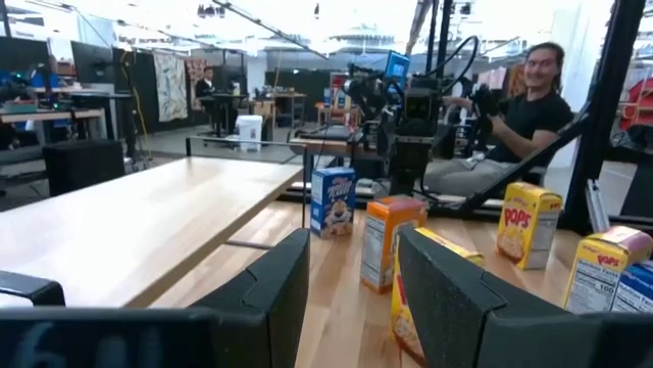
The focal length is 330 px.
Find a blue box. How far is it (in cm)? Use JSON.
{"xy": [334, 179], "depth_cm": 58.7}
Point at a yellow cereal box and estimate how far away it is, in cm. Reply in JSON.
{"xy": [532, 203], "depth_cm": 50.5}
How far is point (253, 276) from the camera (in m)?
0.07
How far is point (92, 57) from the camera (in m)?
3.90
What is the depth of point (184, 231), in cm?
26.3
